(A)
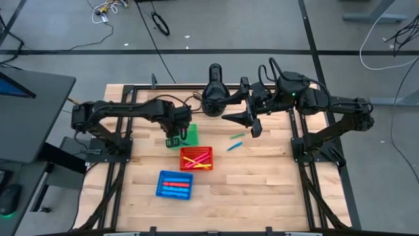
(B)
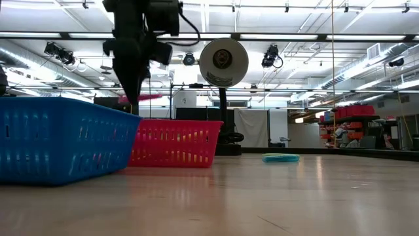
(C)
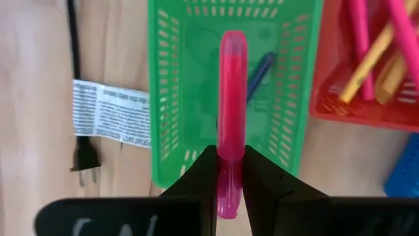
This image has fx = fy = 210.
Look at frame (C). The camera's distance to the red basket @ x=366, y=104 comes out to 185 mm.
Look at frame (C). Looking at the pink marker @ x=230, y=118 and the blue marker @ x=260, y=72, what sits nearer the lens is the pink marker.
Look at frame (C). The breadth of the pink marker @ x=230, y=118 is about 12 mm.
